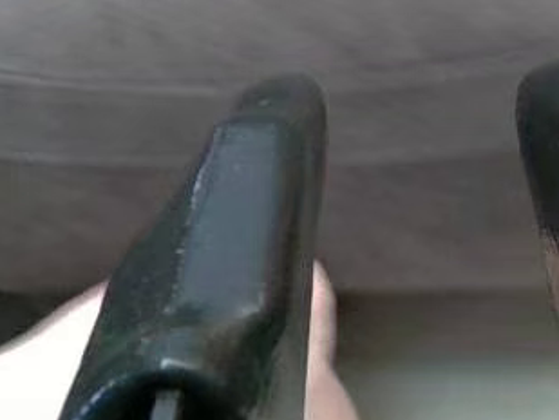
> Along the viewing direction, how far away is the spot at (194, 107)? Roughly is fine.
about 13 inches
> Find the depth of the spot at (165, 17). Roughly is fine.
about 12 inches
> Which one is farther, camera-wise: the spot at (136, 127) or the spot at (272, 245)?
the spot at (136, 127)
